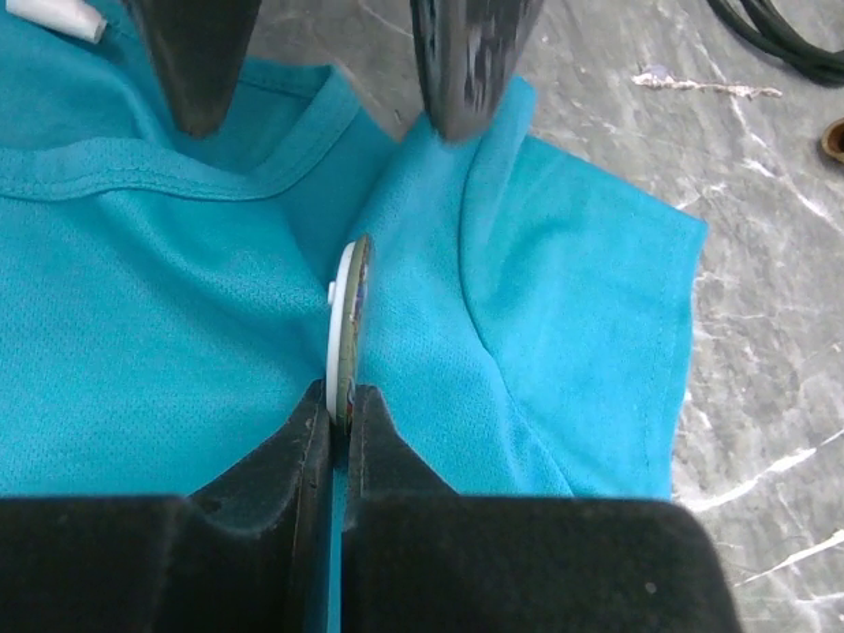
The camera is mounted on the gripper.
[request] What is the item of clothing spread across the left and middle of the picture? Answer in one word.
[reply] Shirt
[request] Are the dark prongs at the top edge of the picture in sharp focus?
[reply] No, they look blurry.
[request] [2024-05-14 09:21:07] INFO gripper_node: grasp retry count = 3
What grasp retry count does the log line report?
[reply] The log line reports a grasp retry count of 3.
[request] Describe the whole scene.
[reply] A teal garment lies on a grey marbled surface with white veins. In the middle, dark gripper jaws hold a thin, rounded object seen edge-on, with a white side. Part of a black cable is visible in the top right corner.
